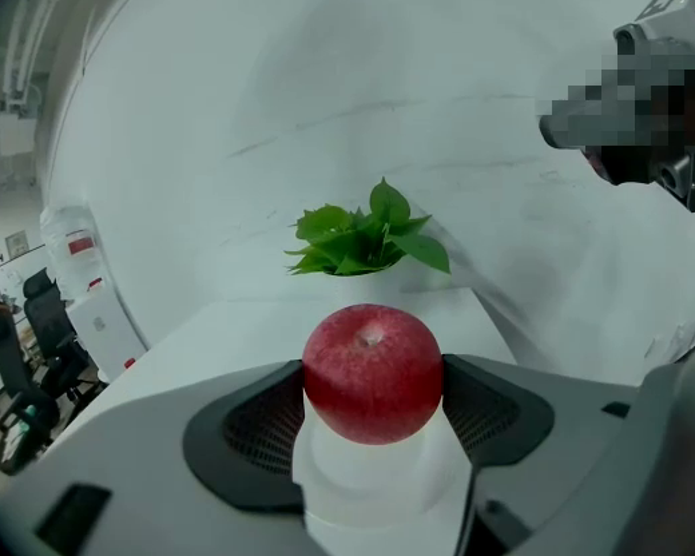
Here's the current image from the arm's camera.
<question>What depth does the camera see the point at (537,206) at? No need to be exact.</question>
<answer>9 inches</answer>
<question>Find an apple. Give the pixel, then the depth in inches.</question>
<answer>(372,372), 3 inches</answer>
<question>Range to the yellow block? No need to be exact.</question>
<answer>not found</answer>
